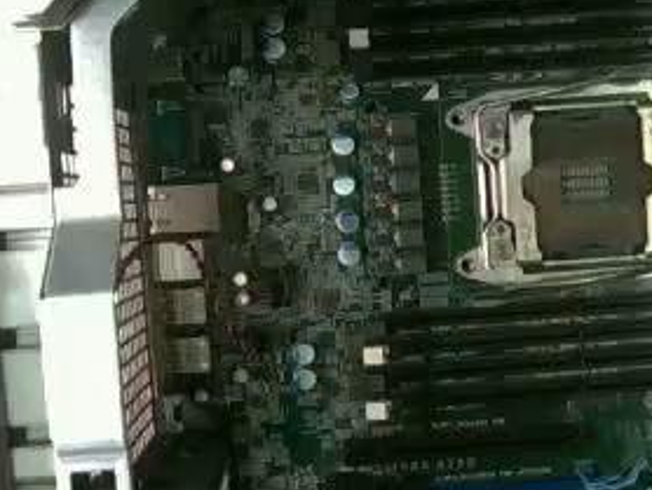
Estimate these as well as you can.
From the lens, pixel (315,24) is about 0.352 meters away.
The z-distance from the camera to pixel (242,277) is 0.344 meters.
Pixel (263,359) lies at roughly 0.357 meters from the camera.
